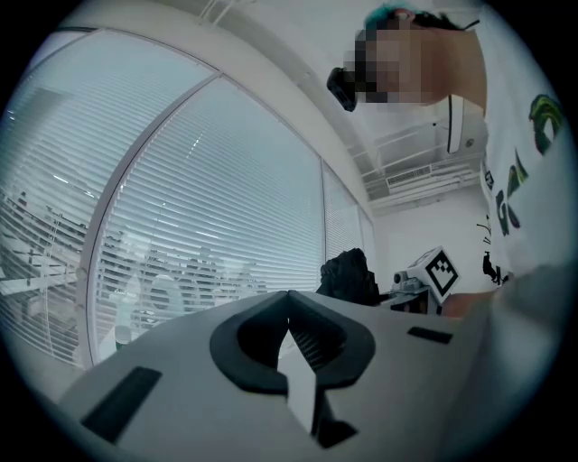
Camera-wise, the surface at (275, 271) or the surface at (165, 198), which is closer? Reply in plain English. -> When the surface at (275, 271) and the surface at (165, 198) are compared by distance to the camera, the closer is the surface at (165, 198).
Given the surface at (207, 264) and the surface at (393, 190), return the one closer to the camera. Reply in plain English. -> Of the surface at (207, 264) and the surface at (393, 190), the camera is closer to the surface at (207, 264).
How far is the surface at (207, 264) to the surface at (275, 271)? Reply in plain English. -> Between the surface at (207, 264) and the surface at (275, 271), the distance is 30.2cm.
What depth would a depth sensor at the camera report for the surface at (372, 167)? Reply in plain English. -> The distance from the camera to the surface at (372, 167) is 261.2cm.
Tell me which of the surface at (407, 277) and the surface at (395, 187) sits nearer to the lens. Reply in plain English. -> The surface at (407, 277) and the surface at (395, 187) differ in depth, and the closer of them is the surface at (407, 277).
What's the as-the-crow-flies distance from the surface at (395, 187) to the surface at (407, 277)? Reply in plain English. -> The distance separating the surface at (395, 187) and the surface at (407, 277) is roughly 300.6cm.
